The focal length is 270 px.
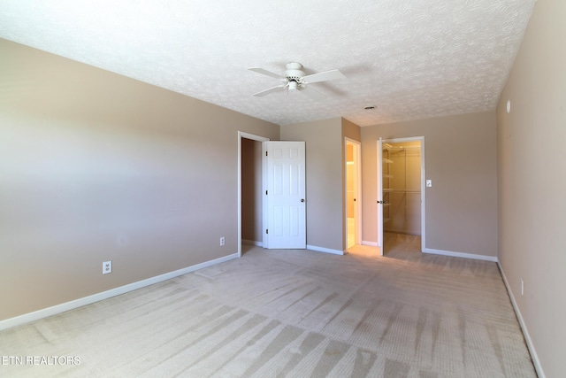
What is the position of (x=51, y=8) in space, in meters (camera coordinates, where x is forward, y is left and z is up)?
(1.87, 1.62, 1.26)

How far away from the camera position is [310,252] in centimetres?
477

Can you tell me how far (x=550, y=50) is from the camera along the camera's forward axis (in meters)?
1.52

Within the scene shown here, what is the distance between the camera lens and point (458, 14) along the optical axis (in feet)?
6.12

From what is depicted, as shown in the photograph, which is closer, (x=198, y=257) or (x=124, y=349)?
(x=124, y=349)

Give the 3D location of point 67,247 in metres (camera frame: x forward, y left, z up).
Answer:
(2.61, 2.11, -0.57)

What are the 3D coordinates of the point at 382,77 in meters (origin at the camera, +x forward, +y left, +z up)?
(2.95, -1.10, 1.23)

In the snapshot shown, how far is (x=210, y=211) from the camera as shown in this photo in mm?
4004

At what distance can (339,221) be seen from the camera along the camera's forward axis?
4711mm

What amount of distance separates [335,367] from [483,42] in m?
2.77

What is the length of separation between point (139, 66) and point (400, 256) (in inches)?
182

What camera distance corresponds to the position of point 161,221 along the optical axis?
11.1 ft

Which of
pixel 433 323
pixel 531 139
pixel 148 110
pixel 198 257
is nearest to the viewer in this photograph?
pixel 531 139

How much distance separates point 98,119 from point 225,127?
1.77 metres

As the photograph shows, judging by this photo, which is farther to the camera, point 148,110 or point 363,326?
point 148,110

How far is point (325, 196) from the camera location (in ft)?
16.0

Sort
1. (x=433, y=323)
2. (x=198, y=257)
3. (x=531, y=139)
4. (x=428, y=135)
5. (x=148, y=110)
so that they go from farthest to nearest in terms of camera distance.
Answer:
(x=428, y=135), (x=198, y=257), (x=148, y=110), (x=433, y=323), (x=531, y=139)

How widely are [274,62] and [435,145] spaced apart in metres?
3.50

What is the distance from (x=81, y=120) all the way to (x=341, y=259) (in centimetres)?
389

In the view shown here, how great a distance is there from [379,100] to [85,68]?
3.52 meters

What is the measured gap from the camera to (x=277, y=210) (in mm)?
5055

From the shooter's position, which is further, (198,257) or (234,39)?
(198,257)

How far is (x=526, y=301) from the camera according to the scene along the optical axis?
2.13m
